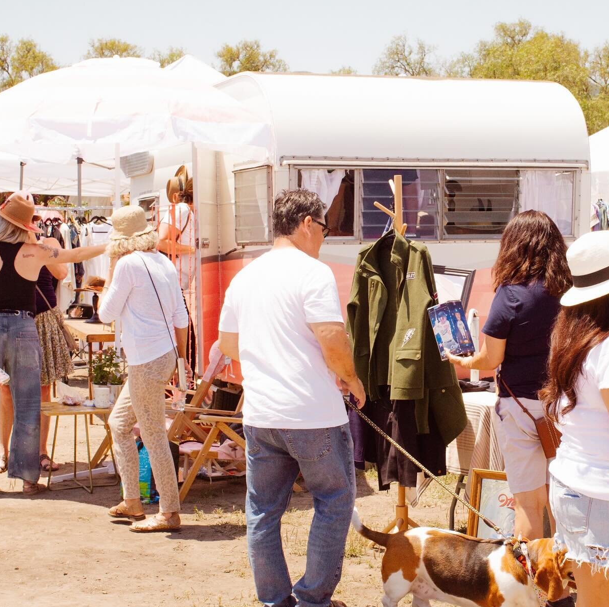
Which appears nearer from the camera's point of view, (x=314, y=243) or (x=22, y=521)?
(x=314, y=243)

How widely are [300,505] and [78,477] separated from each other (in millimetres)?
1839

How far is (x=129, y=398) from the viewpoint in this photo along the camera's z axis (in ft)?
18.5

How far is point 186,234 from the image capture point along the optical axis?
826cm

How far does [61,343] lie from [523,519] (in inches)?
159

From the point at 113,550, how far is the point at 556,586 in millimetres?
2618

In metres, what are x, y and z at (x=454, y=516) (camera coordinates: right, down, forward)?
(0.90, 1.28, 5.49)

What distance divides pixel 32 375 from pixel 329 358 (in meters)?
3.26

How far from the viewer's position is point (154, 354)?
5.39 m

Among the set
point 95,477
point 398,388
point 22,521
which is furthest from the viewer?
point 95,477

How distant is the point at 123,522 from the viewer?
582 centimetres

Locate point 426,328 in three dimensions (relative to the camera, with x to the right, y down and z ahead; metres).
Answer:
(0.63, 0.13, 4.74)

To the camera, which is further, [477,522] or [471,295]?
[471,295]

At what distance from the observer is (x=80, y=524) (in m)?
5.76

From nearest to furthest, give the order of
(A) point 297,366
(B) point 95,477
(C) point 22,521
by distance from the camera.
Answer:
(A) point 297,366
(C) point 22,521
(B) point 95,477

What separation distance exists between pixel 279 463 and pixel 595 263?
1.69m

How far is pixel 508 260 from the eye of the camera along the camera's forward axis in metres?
4.11

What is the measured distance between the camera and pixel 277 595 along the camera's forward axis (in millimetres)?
4069

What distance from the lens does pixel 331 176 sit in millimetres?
7210

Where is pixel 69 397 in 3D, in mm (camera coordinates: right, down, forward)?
(-1692, 681, 6634)

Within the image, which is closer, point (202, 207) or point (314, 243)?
point (314, 243)

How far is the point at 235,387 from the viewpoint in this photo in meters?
7.56

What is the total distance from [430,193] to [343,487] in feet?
13.5
